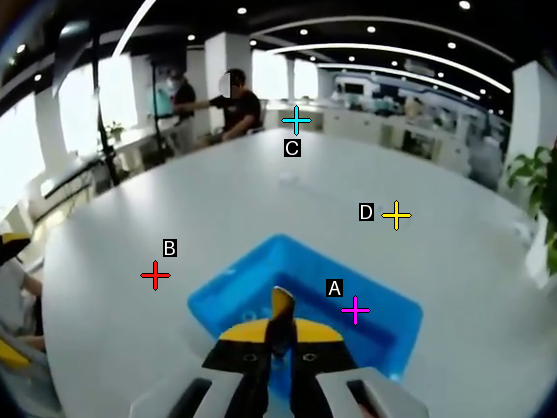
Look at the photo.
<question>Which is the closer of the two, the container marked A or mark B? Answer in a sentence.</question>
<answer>The container marked A is nearer the lens.</answer>
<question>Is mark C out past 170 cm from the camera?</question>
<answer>Yes.</answer>
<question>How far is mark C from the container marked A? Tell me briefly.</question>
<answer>Straight line: 331 cm.</answer>
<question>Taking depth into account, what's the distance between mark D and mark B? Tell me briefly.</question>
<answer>About 42 cm.</answer>
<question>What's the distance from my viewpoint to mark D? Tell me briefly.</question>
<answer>Close to 35 cm.</answer>
